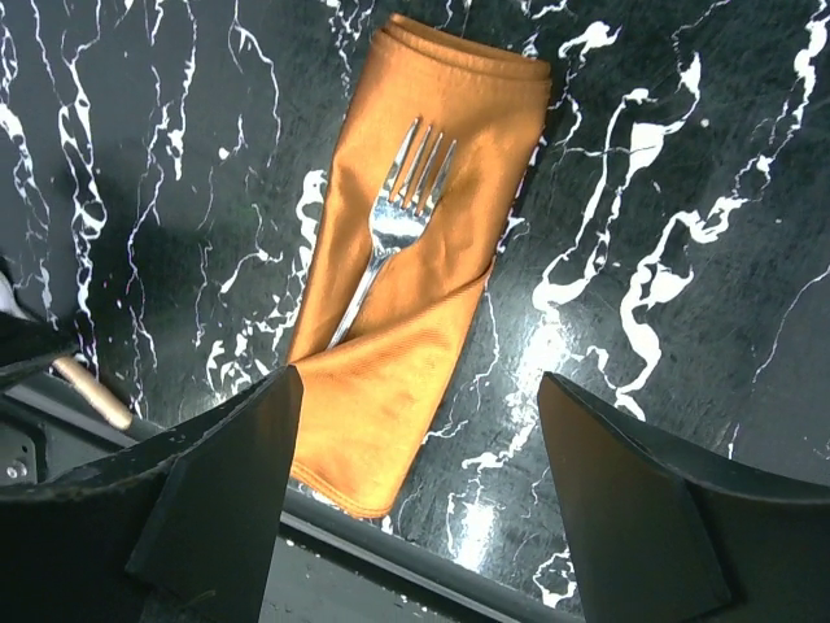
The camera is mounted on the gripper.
Distance of the napkin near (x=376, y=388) from the gripper fingertips? Write numbers in words.
Answer:
One hundred twenty millimetres.
How far left or right of the fingertips is the silver fork? Write numbers in words.
Answer:
Left by nine millimetres.
how far is the silver fork in front of gripper along the direction its pointing
Write numbers in words.
Answer:
One hundred eight millimetres.
